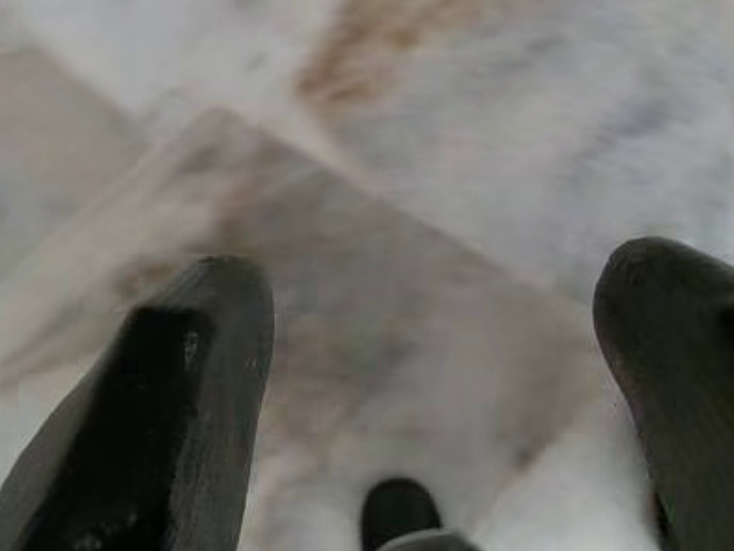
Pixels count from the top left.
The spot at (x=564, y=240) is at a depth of 663 mm.
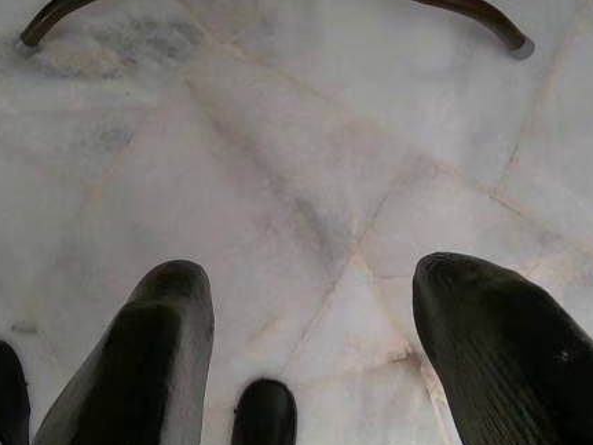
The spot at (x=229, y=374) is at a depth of 637 mm.
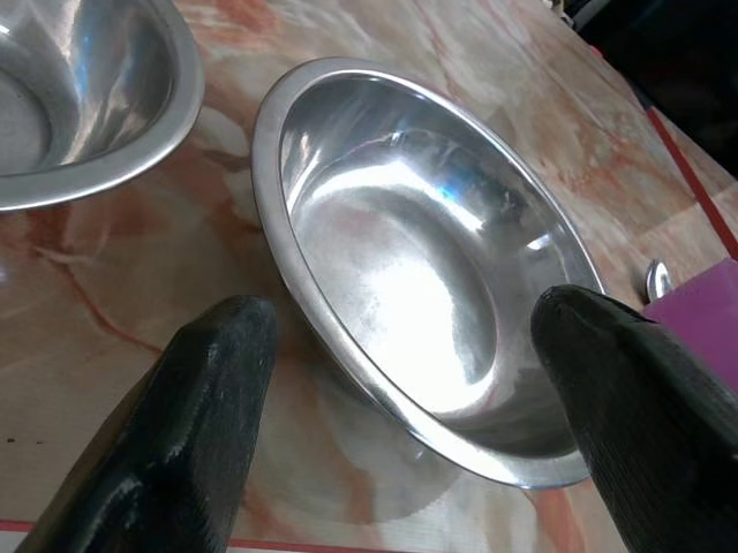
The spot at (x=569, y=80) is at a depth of 598 mm.
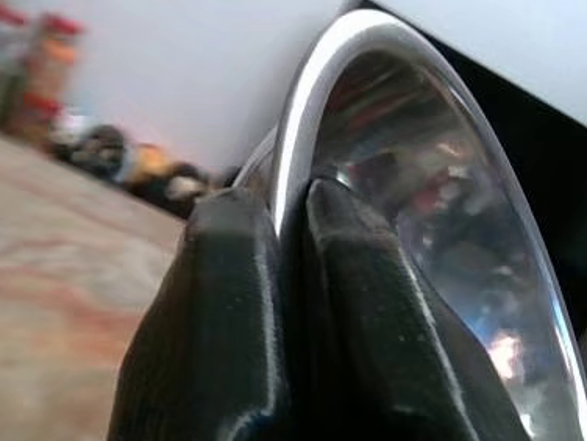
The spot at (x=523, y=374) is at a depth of 215 mm.
